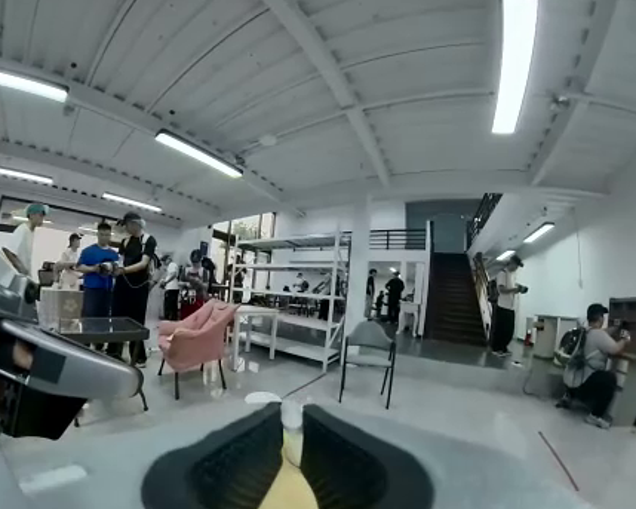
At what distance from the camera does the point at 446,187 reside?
315.1 cm

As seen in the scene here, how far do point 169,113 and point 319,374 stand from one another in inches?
147.36

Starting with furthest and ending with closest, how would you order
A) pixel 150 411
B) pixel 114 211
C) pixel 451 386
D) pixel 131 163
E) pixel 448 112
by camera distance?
pixel 114 211
pixel 131 163
pixel 451 386
pixel 448 112
pixel 150 411

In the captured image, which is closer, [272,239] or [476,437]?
[476,437]

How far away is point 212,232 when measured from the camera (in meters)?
5.738

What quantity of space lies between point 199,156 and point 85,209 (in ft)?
14.949

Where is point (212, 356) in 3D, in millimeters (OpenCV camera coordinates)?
(-1040, 1003, 1926)

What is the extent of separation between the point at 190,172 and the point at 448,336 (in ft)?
20.967

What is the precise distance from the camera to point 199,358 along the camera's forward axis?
1.816 m

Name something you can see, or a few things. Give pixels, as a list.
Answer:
- straw (291, 431)

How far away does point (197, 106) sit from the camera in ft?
7.067

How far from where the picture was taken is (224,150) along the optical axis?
3051mm

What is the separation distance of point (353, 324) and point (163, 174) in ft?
13.782

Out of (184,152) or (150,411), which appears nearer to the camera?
(150,411)

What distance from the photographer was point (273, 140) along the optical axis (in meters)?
2.425

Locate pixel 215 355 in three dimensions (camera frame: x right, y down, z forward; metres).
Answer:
(-1.020, 0.998, 1.955)

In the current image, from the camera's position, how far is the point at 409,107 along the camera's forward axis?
7.113 ft

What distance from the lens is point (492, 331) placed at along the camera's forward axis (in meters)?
3.936
